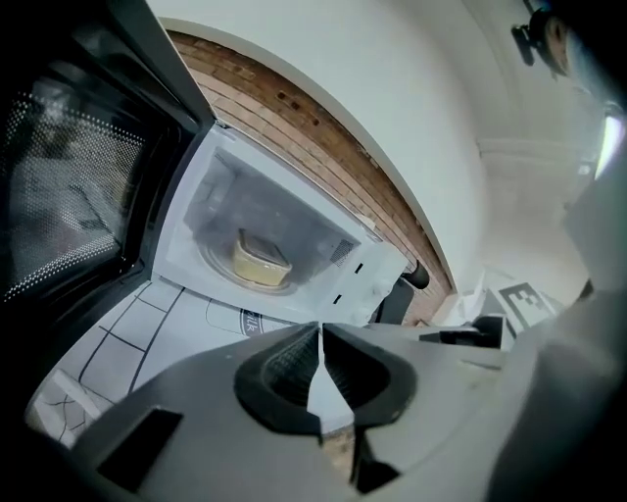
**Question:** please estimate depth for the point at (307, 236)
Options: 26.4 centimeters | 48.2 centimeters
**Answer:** 48.2 centimeters

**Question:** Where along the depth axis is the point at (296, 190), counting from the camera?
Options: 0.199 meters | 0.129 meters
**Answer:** 0.199 meters

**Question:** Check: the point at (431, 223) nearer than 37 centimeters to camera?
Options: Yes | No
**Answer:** No

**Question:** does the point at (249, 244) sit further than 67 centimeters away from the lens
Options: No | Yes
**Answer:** No

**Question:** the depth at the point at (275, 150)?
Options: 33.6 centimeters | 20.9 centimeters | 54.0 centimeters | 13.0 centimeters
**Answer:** 54.0 centimeters

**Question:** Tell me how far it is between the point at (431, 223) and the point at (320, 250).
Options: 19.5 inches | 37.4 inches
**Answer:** 37.4 inches

